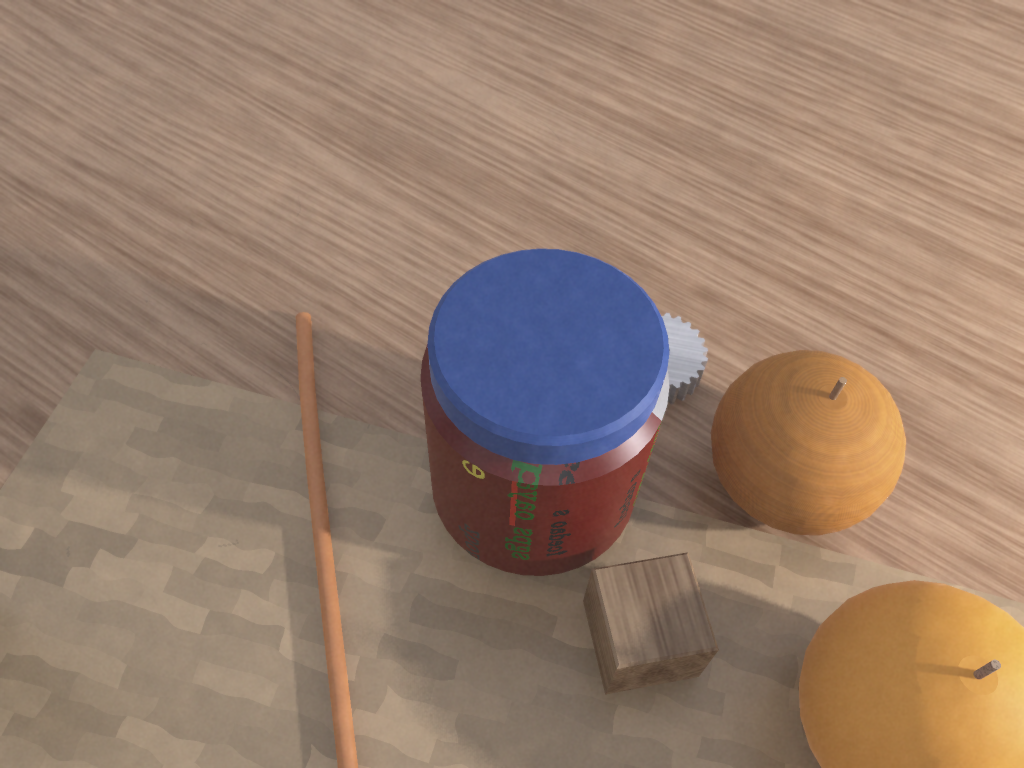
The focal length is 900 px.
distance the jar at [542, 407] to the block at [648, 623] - 8 cm
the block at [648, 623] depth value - 28 cm
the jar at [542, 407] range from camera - 25 cm
